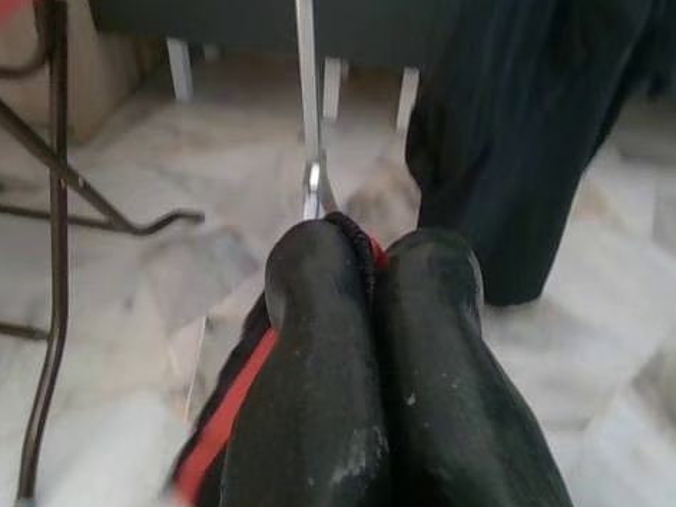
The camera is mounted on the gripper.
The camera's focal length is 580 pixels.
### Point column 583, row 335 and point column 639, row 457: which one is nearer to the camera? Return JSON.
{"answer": "point column 639, row 457"}

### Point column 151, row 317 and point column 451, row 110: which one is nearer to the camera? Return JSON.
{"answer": "point column 451, row 110"}

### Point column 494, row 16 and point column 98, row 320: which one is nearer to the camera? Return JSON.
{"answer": "point column 494, row 16"}

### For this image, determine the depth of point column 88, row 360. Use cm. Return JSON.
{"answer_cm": 82.7}

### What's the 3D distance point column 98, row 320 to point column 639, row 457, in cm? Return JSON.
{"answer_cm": 81.2}

